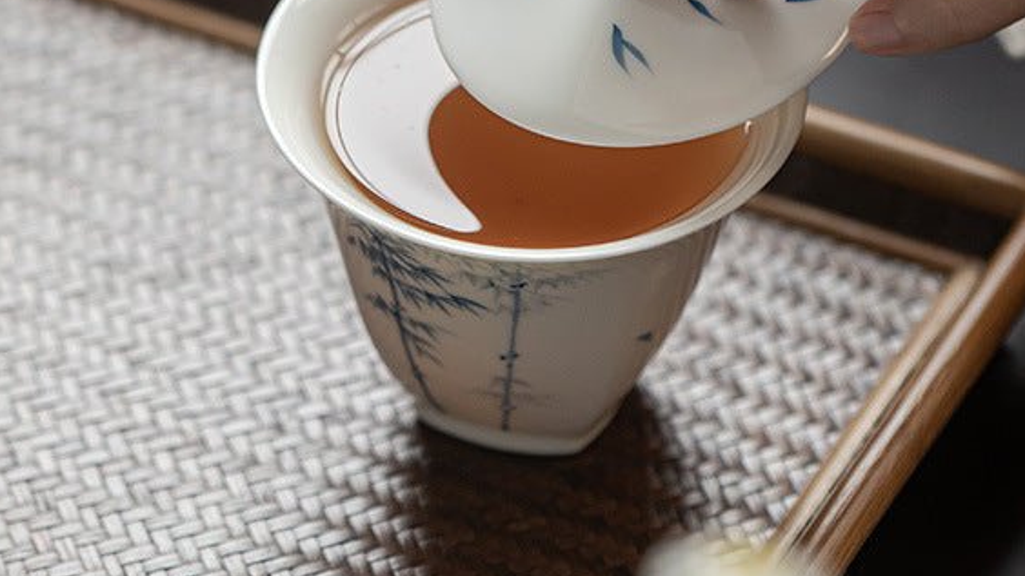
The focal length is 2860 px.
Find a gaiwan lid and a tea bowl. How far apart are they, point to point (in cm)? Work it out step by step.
Gaiwan lid: pixel (615, 22), depth: about 50.3 cm
Tea bowl: pixel (486, 297), depth: about 52.0 cm
Gap across the image: about 5.4 cm
Depth gap = 52.0 - 50.3 = 1.7 cm
Total distance = sqrt(gap across the image^2 + depth gap^2) = sqrt(5.4^2 + 1.7^2) = 5.7 cm
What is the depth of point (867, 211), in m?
0.627
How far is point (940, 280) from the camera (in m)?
0.613
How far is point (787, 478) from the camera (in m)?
0.568
